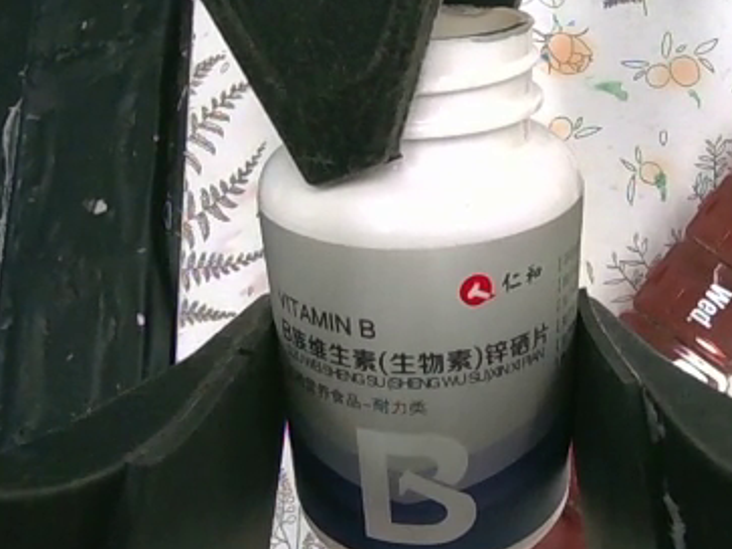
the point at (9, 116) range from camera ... 34.7 centimetres.
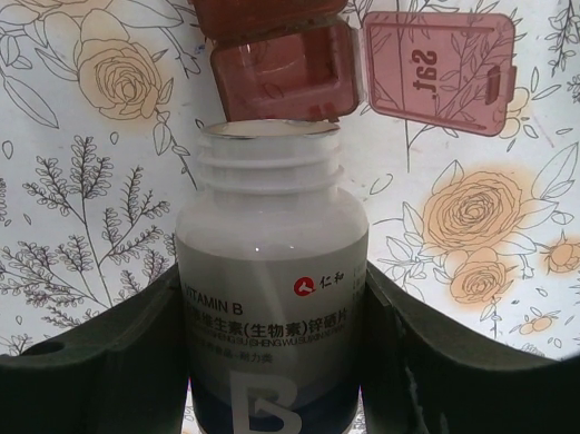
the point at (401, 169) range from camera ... 16.4 centimetres.
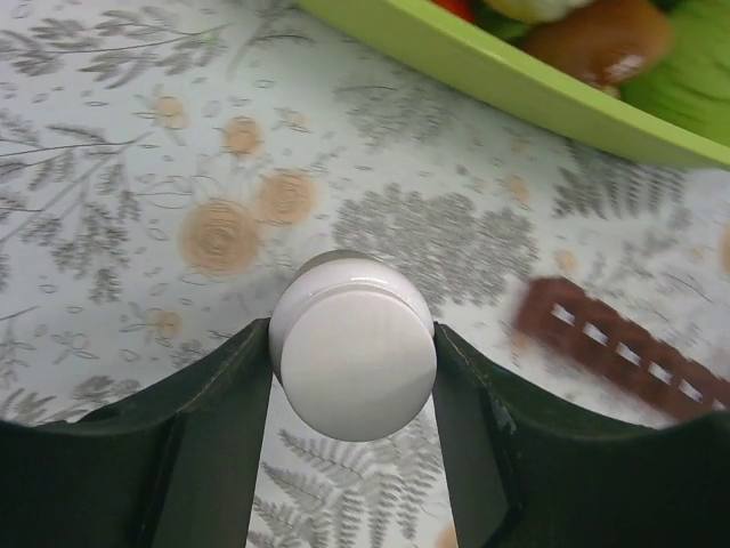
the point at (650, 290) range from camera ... 30.5 centimetres.
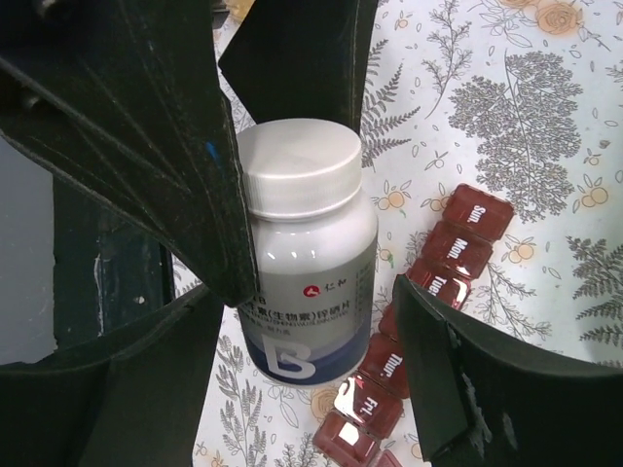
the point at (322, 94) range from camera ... 12.6 centimetres.
